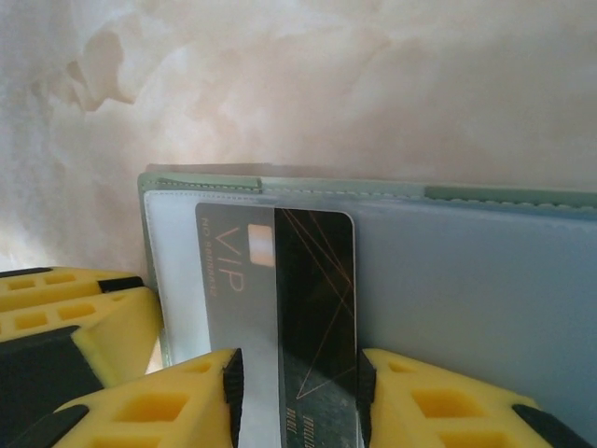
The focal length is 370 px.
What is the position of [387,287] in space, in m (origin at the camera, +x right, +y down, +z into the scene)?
(0.021, 0.014, 0.087)

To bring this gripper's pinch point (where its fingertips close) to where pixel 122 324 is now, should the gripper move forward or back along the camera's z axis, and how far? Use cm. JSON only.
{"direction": "forward", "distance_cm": 2.5}

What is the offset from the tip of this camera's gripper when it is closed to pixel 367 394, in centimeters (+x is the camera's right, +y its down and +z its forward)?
(1.6, 0.3, -0.8)

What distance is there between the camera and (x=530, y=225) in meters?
0.070

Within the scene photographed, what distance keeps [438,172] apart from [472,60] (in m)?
0.023

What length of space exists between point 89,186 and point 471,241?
155 millimetres

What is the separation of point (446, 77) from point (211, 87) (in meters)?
0.067

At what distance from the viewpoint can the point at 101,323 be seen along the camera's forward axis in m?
0.109

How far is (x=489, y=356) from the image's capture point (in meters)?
0.078

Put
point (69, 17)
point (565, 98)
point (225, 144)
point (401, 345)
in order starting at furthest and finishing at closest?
point (69, 17), point (225, 144), point (401, 345), point (565, 98)

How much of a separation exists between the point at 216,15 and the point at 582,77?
8.9 cm

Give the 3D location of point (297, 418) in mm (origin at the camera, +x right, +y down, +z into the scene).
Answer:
(0, 55, 105)

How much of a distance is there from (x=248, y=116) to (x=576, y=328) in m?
0.091

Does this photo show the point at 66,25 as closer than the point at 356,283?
No

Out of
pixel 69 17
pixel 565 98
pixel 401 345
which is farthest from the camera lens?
pixel 69 17

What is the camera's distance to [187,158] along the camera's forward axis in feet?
0.400

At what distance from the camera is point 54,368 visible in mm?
98

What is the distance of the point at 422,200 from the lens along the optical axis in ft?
0.266

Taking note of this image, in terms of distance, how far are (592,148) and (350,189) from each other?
4.8 centimetres

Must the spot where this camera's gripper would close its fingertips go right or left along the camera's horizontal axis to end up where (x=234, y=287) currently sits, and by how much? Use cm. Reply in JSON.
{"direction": "left", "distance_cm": 2.0}

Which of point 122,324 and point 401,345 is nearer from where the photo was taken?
point 401,345

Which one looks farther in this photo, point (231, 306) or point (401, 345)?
point (231, 306)

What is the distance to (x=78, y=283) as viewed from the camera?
5.33 inches

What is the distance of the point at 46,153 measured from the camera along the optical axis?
0.176 meters

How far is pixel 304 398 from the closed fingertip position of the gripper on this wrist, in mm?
15

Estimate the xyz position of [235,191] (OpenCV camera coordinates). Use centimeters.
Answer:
(-1.8, -1.1, 10.7)

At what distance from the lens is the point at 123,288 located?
14.4 cm
